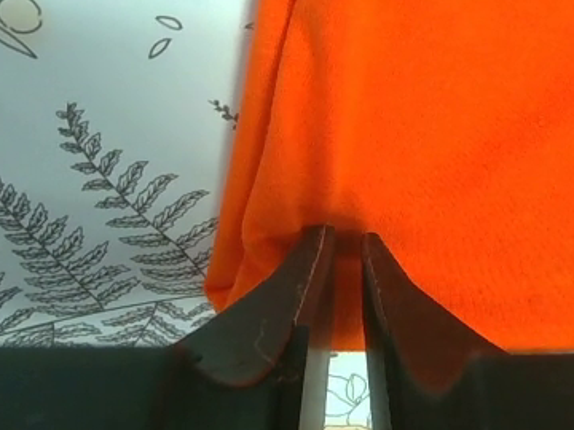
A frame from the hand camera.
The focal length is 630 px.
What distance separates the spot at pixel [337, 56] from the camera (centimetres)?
12.2
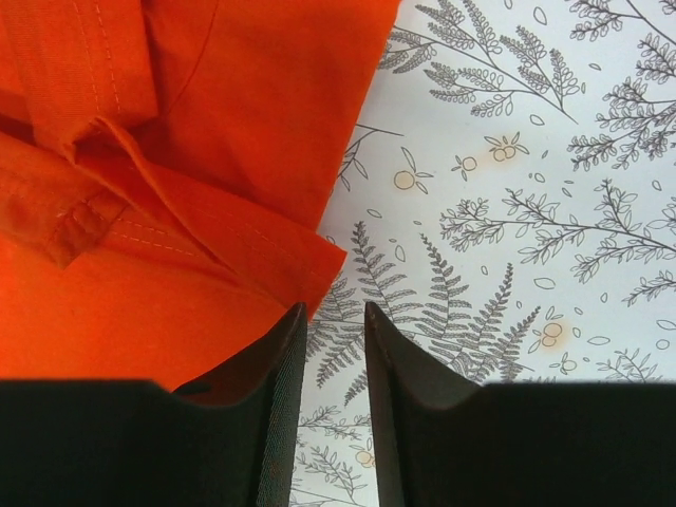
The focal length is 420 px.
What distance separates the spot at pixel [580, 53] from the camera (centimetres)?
15.5
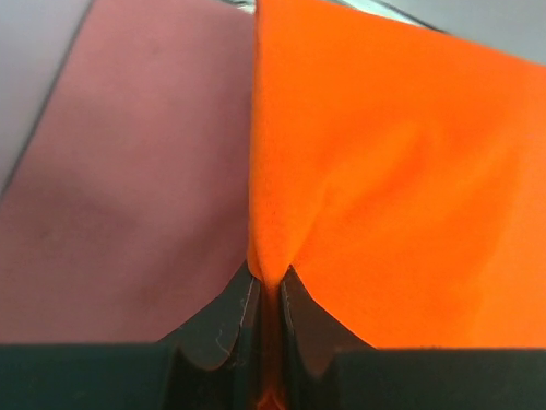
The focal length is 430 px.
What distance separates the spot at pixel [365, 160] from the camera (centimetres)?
17.2
